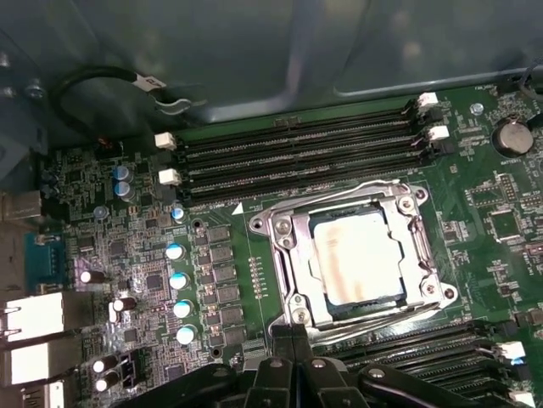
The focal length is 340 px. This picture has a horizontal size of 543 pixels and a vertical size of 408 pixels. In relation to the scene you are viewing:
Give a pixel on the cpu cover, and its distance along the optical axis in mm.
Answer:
(290, 246), 177 mm

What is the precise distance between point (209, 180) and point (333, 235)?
7.3 cm

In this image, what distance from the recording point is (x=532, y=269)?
186 millimetres

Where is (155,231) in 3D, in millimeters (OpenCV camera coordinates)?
(-61, 13, 180)

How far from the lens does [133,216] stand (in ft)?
0.595

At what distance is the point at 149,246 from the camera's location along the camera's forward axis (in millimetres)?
178

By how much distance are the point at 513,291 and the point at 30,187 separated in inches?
10.37

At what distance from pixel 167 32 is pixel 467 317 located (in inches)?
7.77

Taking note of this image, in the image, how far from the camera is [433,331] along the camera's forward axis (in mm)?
174

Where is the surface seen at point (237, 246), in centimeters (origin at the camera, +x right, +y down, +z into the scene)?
(-1.7, 2.1, 18.1)

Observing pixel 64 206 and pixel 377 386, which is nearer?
pixel 377 386

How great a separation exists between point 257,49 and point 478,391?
19.3 cm

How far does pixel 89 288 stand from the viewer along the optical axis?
17.1 cm

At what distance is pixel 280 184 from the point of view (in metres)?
0.188

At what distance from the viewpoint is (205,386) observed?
99mm

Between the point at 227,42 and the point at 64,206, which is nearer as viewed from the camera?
the point at 227,42

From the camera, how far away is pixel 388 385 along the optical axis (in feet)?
0.327
